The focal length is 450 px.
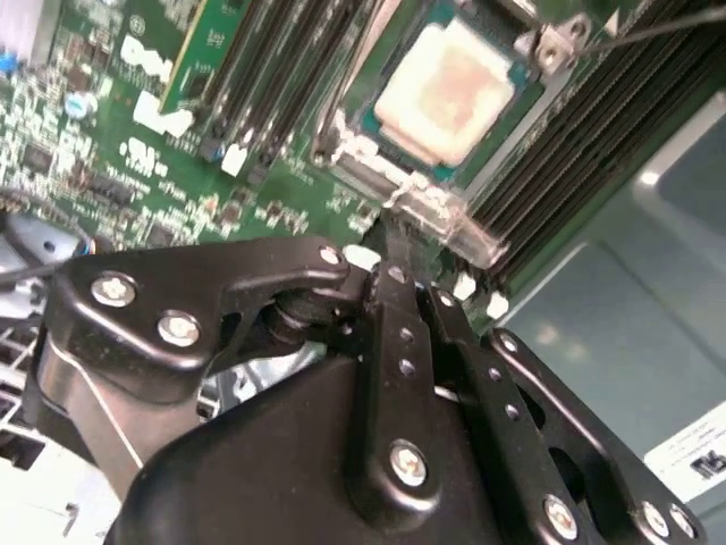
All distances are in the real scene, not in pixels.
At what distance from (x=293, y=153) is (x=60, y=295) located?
0.450ft

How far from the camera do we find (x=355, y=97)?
0.574 ft

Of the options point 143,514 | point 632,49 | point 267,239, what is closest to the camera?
point 143,514

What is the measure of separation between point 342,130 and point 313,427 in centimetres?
13.7

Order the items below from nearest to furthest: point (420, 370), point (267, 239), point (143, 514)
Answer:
point (143, 514)
point (420, 370)
point (267, 239)

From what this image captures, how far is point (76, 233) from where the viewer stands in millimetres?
211

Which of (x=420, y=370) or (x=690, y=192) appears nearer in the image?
(x=420, y=370)

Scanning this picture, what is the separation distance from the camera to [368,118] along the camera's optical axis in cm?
17.7

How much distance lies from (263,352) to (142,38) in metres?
0.136

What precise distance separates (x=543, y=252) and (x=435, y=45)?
0.355 feet

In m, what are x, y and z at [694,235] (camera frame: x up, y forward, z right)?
(0.012, 0.159, 0.120)

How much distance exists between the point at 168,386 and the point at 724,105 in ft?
0.726

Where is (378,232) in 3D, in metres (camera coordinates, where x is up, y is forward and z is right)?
(0.013, 0.154, 0.006)

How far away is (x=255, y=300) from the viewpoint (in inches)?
3.71

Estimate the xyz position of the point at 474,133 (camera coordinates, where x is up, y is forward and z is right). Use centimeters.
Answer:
(5.4, 17.7, 4.5)

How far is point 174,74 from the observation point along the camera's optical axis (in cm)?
14.2

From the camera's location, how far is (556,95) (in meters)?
0.177

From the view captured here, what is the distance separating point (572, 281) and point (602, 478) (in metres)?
0.125

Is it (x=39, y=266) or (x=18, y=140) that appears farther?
(x=39, y=266)

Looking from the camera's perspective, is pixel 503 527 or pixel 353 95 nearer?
pixel 503 527

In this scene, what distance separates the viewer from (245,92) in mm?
174

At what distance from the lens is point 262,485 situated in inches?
2.22

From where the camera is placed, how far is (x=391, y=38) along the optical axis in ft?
0.541
